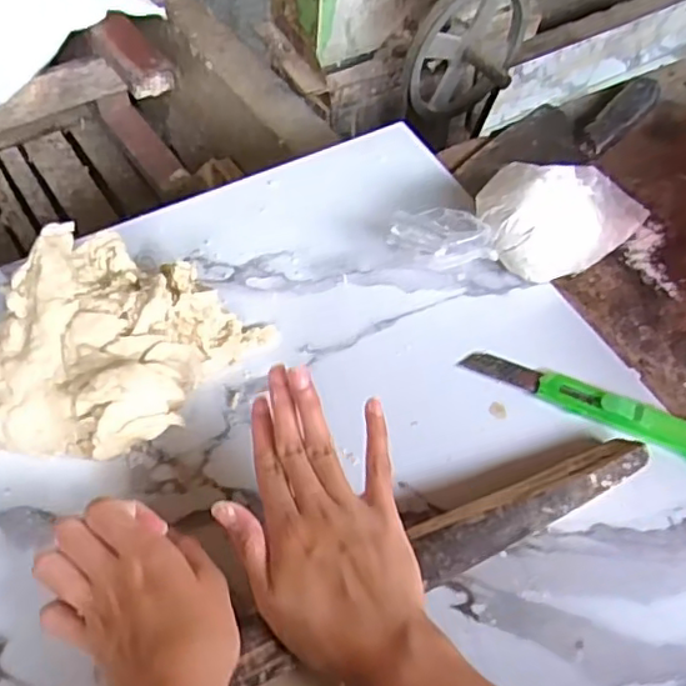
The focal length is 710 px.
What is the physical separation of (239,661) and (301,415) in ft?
0.420

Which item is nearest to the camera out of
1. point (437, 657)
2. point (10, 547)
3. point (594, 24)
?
point (437, 657)

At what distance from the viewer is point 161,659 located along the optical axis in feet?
1.052

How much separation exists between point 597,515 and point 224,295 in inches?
11.63

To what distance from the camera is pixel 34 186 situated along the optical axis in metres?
1.090

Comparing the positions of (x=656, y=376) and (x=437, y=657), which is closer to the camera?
(x=437, y=657)

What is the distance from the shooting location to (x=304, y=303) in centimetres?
52.1

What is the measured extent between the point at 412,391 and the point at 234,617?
0.656ft

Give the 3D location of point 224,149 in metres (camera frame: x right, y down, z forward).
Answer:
(-0.183, -0.298, 1.102)

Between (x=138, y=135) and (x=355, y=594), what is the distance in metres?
0.888

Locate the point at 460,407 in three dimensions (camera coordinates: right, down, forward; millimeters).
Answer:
(81, 45, 486)

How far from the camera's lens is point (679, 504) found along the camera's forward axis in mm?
448

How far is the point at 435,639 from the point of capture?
34.1 centimetres

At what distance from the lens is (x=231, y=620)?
0.351 meters

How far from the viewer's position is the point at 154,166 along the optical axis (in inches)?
41.25

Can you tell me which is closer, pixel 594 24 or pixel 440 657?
pixel 440 657

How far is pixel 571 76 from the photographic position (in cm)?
193.9

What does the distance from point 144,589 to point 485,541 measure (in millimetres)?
185

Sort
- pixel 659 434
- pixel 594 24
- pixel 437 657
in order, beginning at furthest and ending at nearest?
pixel 594 24
pixel 659 434
pixel 437 657

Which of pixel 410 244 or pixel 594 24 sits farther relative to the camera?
pixel 594 24

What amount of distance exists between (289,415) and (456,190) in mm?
290

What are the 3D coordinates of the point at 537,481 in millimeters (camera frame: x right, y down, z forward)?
(120, 85, 433)

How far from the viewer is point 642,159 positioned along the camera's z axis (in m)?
0.641
